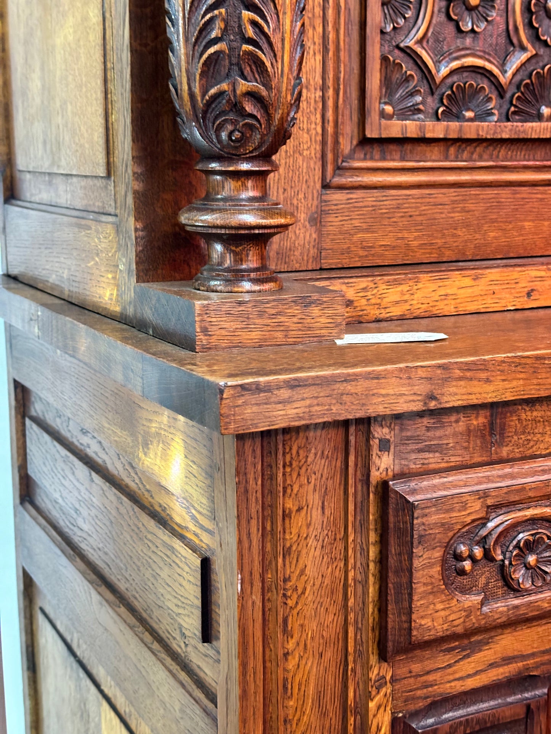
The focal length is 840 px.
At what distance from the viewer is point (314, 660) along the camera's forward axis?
2.00 ft

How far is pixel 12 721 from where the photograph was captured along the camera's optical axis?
1228 millimetres

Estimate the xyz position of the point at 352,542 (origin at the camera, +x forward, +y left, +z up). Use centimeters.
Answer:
(61, -6, -13)

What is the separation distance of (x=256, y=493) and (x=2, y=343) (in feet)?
2.29

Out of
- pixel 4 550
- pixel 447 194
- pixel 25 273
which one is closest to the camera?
pixel 447 194

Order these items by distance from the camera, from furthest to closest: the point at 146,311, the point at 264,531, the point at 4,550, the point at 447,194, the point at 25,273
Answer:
the point at 4,550, the point at 25,273, the point at 447,194, the point at 146,311, the point at 264,531

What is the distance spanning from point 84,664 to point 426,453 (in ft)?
1.82

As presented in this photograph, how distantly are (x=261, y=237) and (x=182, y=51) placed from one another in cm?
15

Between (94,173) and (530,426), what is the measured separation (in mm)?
445

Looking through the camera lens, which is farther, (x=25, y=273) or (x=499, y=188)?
(x=25, y=273)

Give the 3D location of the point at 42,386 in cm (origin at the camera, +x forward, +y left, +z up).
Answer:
(98, 27, -2)

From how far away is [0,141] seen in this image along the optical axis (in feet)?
3.44

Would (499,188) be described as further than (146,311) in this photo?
Yes

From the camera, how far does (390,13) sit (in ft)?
2.56

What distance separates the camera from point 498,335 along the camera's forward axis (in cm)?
69

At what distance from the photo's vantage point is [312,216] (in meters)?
0.78

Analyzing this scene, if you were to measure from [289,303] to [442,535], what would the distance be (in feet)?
0.68

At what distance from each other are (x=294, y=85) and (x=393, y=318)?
0.82 feet

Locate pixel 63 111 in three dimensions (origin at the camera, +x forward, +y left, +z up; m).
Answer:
(0.85, 0.21, 0.26)

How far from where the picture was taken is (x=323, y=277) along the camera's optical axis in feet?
2.52

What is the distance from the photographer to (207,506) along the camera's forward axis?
61cm

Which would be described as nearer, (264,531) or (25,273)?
(264,531)

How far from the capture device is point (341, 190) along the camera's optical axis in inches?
31.0
